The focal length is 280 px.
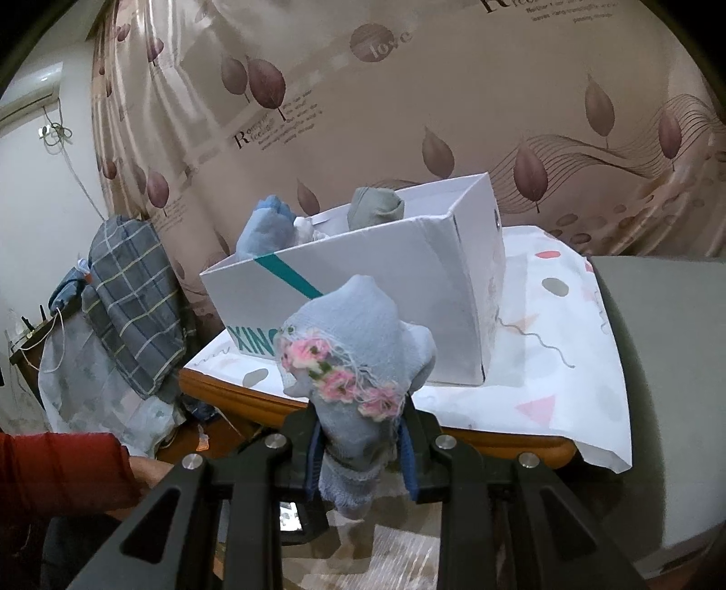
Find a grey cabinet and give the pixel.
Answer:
(671, 363)

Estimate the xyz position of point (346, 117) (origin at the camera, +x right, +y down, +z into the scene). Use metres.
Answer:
(-0.019, -0.347, 0.407)

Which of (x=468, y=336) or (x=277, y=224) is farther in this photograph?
(x=277, y=224)

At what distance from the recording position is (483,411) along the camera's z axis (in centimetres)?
14.7

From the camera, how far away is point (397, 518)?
28.6 centimetres

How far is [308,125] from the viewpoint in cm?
44.1

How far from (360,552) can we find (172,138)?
3.327 ft

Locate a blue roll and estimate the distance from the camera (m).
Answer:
(267, 232), 0.295 m

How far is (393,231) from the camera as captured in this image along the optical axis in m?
0.141

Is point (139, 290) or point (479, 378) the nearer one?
point (479, 378)

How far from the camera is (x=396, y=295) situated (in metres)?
0.161

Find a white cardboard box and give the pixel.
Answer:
(389,287)

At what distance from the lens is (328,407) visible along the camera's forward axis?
0.284ft

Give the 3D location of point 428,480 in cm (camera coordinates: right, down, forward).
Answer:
(1.9, 4.5, 6.4)

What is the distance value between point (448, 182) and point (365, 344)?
0.293 meters

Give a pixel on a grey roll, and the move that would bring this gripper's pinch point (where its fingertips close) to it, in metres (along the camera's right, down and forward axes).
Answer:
[376, 207], offset (0.015, -0.125, 0.091)

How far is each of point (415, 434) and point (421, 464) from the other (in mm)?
13

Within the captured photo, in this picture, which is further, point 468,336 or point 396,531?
point 396,531

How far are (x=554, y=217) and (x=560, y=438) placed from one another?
15.77 inches

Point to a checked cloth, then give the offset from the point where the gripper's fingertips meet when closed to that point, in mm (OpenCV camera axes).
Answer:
(131, 309), offset (-889, -54, 706)

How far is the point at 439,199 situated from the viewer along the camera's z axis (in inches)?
12.59

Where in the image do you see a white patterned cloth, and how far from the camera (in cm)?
[558,363], 15.2 cm

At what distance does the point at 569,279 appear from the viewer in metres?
0.235
